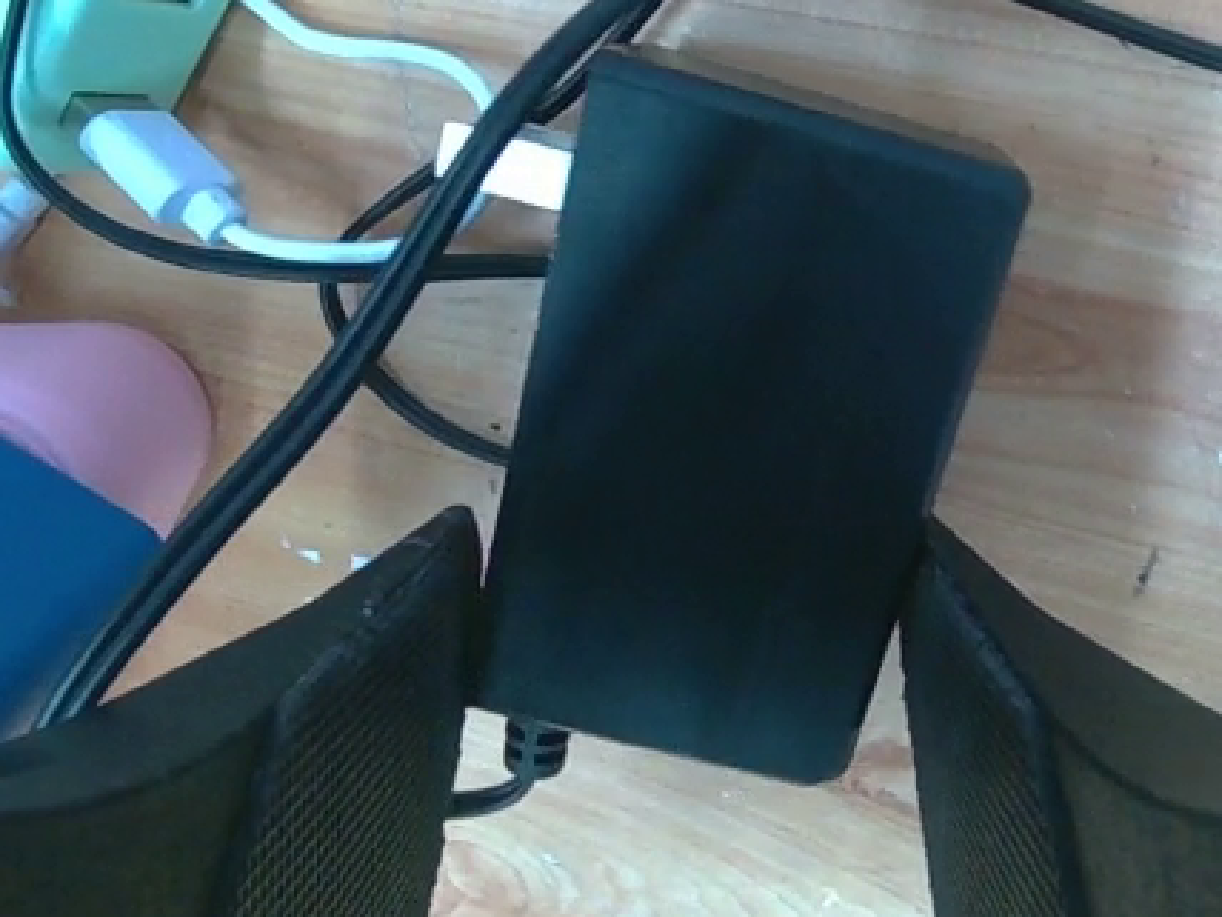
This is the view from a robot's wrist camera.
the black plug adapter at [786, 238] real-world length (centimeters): 7
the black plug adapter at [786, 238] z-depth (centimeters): 12
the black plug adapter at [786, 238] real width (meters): 0.04
